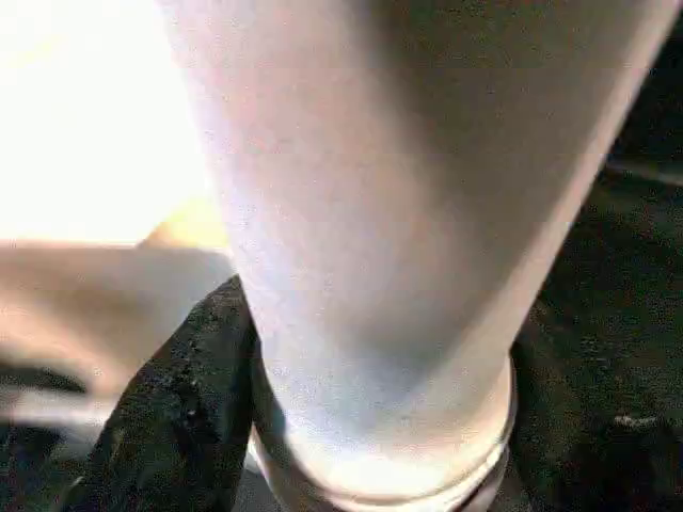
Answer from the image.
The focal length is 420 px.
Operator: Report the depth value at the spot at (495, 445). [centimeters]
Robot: 7.6 centimeters.
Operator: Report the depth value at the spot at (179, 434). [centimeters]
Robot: 6.2 centimeters.
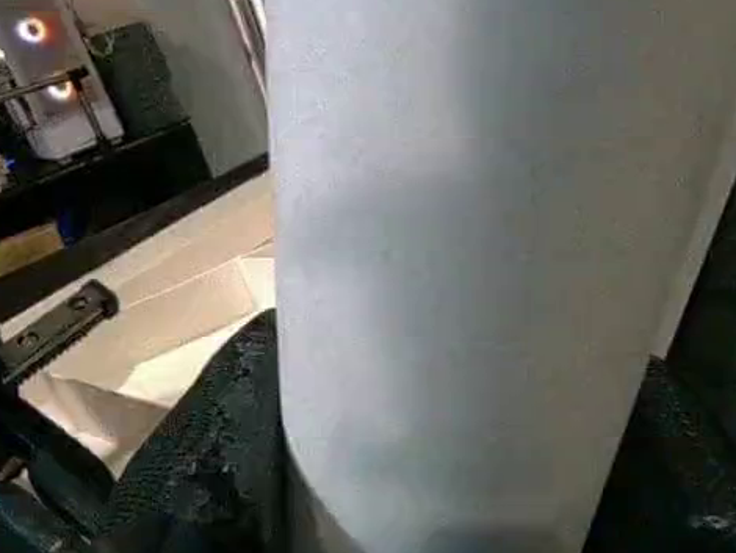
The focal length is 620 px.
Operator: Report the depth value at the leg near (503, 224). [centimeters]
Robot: 4.8 centimeters.
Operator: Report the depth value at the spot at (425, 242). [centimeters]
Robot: 5.0 centimeters.
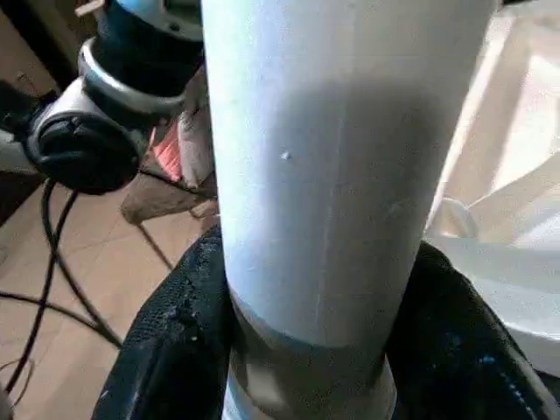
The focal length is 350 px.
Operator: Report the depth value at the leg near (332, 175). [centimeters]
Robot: 4.9 centimeters.
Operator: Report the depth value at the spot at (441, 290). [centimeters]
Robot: 6.8 centimeters.
